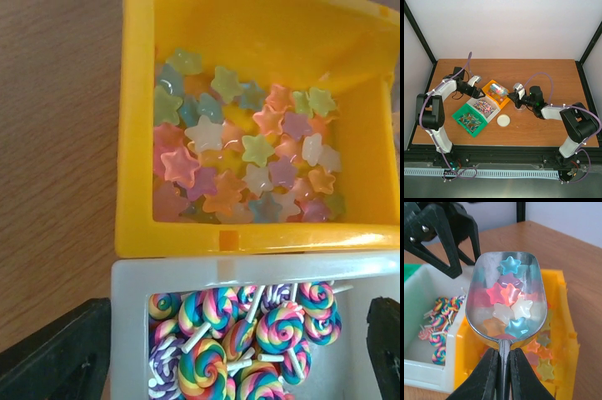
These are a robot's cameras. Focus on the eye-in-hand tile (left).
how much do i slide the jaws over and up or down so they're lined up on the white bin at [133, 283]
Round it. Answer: left by 3 cm, up by 1 cm
